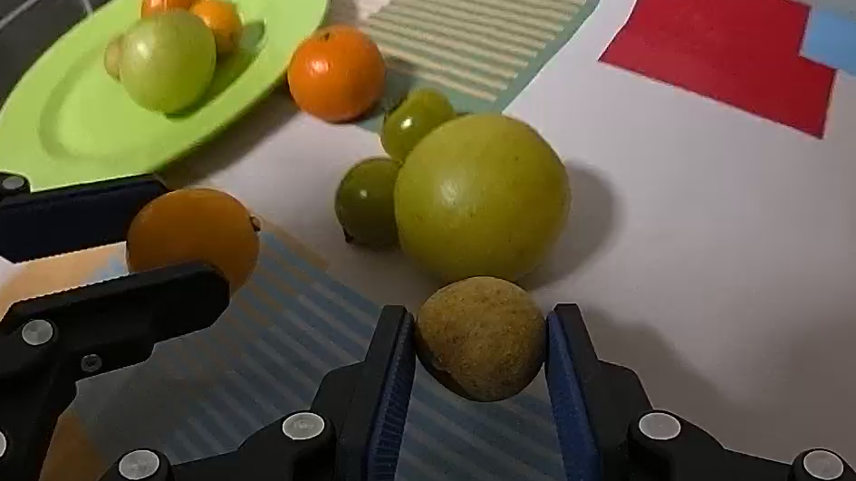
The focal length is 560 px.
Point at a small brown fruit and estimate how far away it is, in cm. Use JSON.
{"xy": [483, 341], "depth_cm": 10.8}
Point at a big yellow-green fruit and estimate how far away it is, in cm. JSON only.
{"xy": [483, 197], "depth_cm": 14.3}
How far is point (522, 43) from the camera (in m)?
0.257
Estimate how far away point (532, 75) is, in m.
0.241
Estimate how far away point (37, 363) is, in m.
0.074
